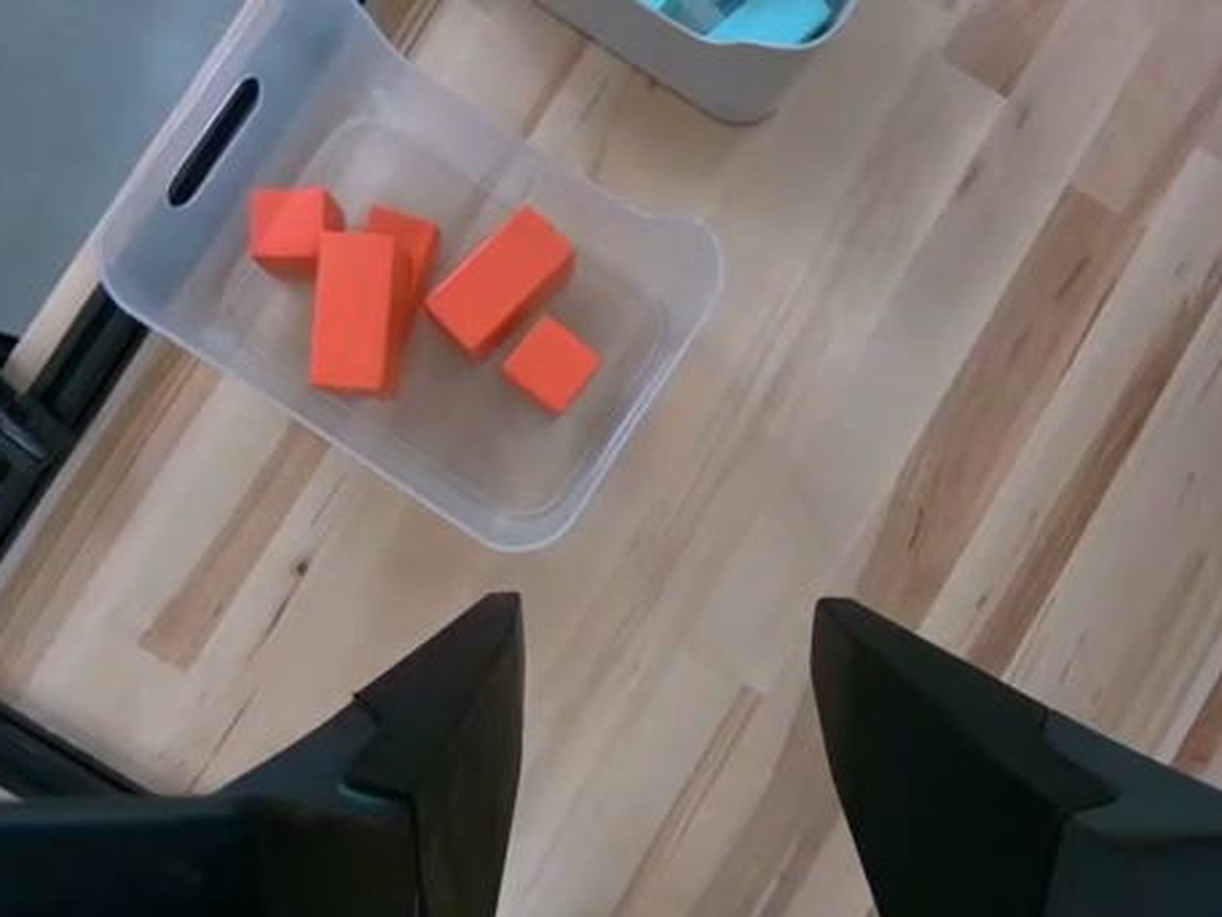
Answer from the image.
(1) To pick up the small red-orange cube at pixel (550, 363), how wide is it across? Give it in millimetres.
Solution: 32 mm.
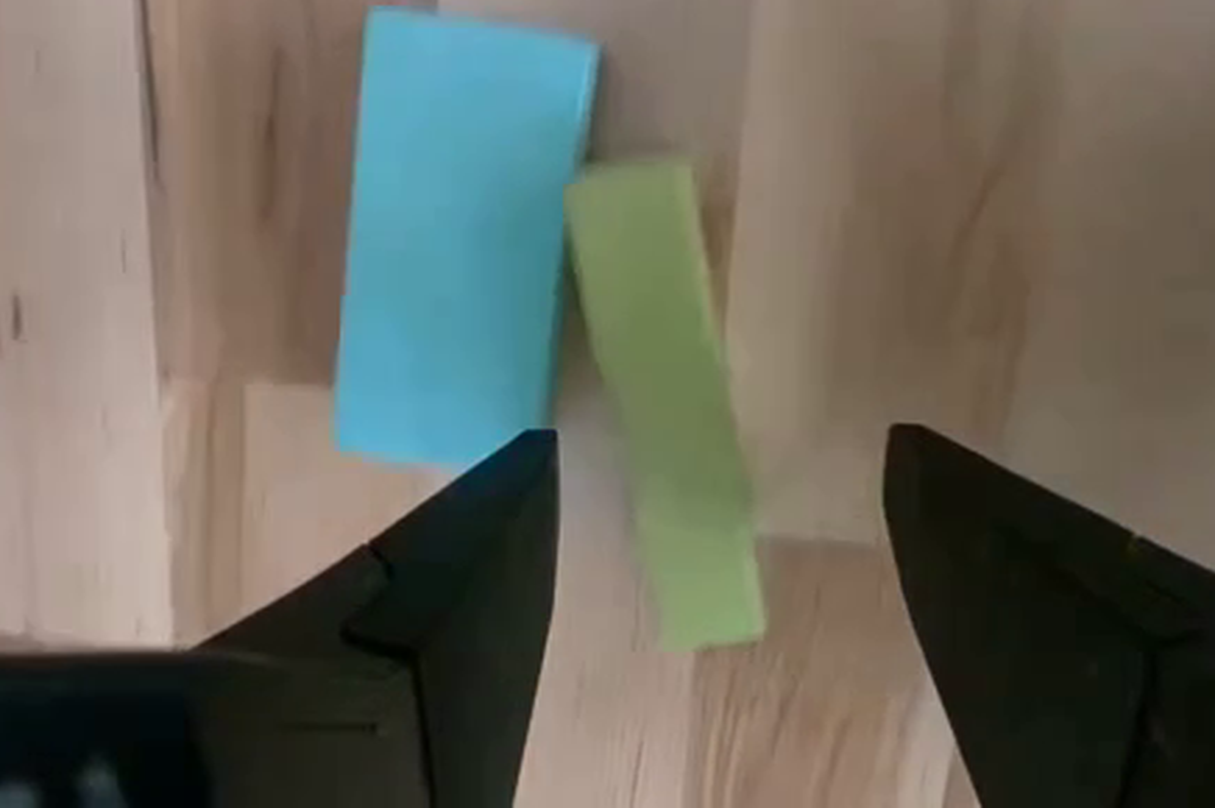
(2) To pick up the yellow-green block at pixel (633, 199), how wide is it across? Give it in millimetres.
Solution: 14 mm.
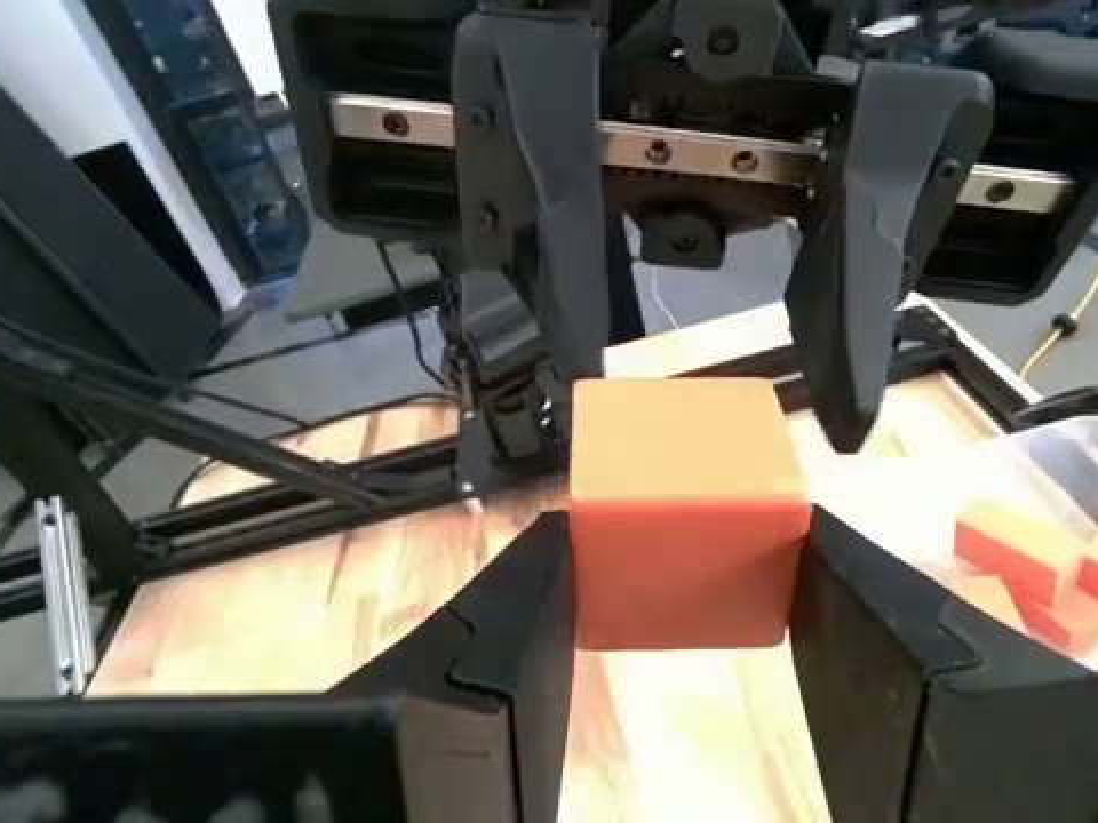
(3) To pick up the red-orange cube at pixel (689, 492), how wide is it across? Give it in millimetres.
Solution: 30 mm.
